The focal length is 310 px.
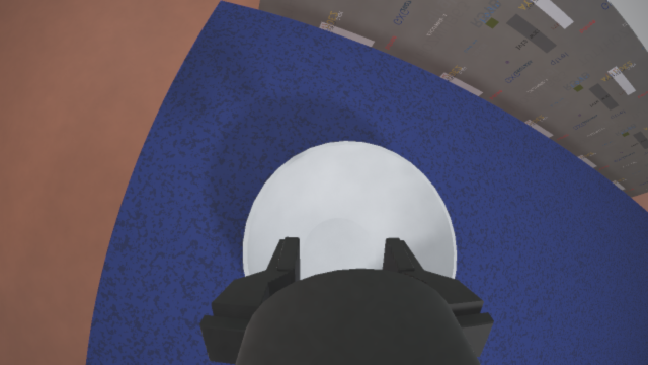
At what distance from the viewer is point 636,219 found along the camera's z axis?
48.7 centimetres

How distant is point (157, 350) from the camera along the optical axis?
0.204m

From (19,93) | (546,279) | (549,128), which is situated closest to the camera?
(546,279)

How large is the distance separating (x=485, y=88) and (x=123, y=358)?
2.857ft

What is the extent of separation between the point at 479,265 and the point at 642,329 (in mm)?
669

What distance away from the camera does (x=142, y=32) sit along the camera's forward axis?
110.8 centimetres

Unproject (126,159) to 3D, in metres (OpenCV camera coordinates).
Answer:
(-0.711, -0.082, 0.961)

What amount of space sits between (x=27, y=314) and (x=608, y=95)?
1954 mm

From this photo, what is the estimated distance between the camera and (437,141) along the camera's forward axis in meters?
0.339

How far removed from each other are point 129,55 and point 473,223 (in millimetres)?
1373

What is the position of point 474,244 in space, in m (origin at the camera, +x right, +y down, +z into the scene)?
(0.168, 0.069, 0.315)

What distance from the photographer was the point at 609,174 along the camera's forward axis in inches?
34.25

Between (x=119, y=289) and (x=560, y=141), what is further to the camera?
(x=560, y=141)

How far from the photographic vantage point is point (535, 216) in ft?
1.175

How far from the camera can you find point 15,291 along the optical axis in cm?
69.0

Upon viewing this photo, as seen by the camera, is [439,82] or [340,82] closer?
[340,82]

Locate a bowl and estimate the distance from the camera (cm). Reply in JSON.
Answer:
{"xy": [348, 212], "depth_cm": 27.9}

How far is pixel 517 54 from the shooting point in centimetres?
56.7
